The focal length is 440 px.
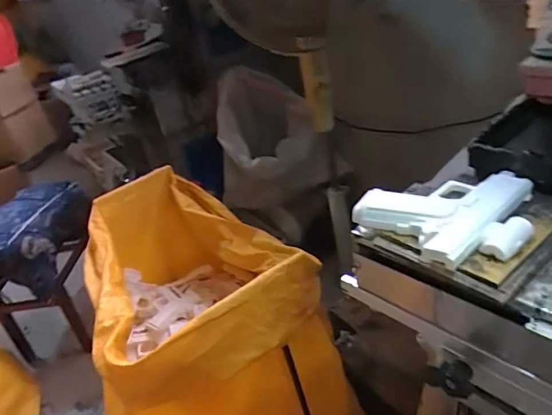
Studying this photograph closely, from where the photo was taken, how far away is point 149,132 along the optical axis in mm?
1401

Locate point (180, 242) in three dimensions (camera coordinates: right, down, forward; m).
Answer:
(-0.211, 0.077, 0.968)

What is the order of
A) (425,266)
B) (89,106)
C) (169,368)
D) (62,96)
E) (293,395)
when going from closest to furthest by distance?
(425,266), (169,368), (293,395), (89,106), (62,96)

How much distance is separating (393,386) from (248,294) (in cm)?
62.4

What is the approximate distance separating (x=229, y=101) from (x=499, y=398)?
1172mm

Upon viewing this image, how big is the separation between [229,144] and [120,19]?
1.566ft

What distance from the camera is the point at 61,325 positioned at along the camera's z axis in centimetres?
148.5

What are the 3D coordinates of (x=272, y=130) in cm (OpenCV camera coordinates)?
(-1.0, -24.6, 139.3)

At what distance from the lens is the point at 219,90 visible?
1332mm

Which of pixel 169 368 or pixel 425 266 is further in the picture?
pixel 169 368

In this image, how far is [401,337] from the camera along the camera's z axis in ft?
3.697

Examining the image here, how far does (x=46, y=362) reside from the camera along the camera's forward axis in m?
1.502

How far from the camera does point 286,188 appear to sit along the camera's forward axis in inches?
58.96

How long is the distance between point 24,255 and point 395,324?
1.065 meters

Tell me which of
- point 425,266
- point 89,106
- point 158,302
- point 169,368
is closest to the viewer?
point 425,266

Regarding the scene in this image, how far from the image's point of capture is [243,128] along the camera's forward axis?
1403 mm

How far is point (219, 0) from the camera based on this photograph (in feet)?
2.993

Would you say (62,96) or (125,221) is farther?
(62,96)

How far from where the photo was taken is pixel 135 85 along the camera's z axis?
1.363 m

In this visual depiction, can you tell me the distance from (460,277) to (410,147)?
3.561ft

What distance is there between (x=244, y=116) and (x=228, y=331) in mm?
924

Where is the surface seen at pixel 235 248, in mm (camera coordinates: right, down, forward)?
(-83, 84, 894)

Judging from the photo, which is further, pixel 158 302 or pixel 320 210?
pixel 320 210
